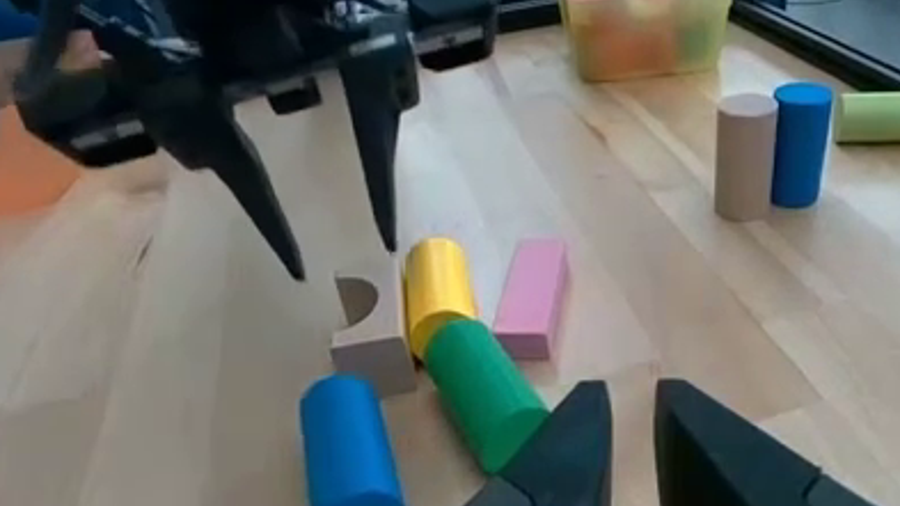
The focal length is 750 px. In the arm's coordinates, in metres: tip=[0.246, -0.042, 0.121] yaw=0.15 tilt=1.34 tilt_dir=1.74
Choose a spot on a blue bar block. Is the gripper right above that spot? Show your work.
Blue bar block: at (356, 495)
Spot straight below the gripper: below the picture
Offset right in the picture ≈ -0.083 m
Offset up in the picture ≈ 0.080 m
Picture right, in the arm's axes = (cos(yaw), sin(yaw)) = (cos(0.15), sin(0.15)) = (0.989, 0.149)
Picture up, in the arm's axes = (-sin(yaw), cos(yaw)) = (-0.149, 0.989)
Move = offset right * picture right + offset up * picture up = -0.083 * (0.989, 0.149) + 0.080 * (-0.149, 0.989) = (-0.094, 0.067) m
Target = tip + move = (0.246, -0.042) + (-0.094, 0.067) = (0.152, 0.025) m
Distance to move = sqrt((-0.094)^2 + 0.067^2) = 0.115 m
Lined up (within 0.02 m)? 0.115 >= 0.02, so no
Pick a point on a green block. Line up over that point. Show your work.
Green block: at (493, 401)
Spot straight below the gripper: below the picture
Offset right in the picture ≈ -0.041 m
Offset up in the picture ≈ 0.118 m
Picture right, in the arm's axes = (cos(yaw), sin(yaw)) = (cos(0.15), sin(0.15)) = (0.989, 0.149)
Picture up, in the arm's axes = (-sin(yaw), cos(yaw)) = (-0.149, 0.989)
Move = offset right * picture right + offset up * picture up = -0.041 * (0.989, 0.149) + 0.118 * (-0.149, 0.989) = (-0.058, 0.111) m
Target = tip + move = (0.246, -0.042) + (-0.058, 0.111) = (0.188, 0.069) m
Distance to move = sqrt((-0.058)^2 + 0.111^2) = 0.125 m
Lined up already (within 0.02 m)? 0.125 >= 0.02, so no
